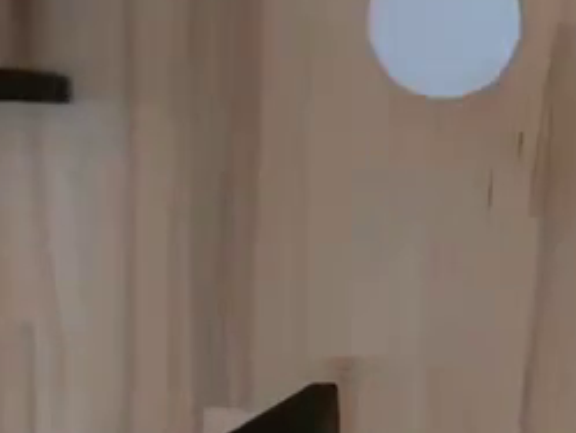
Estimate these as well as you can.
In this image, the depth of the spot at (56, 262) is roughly 33.1 centimetres.
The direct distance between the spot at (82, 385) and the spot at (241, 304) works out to 7.7 centimetres.
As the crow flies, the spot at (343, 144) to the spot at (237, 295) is 7.5 centimetres.
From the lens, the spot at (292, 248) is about 31.0 centimetres away.
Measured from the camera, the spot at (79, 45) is 31.7 centimetres away.
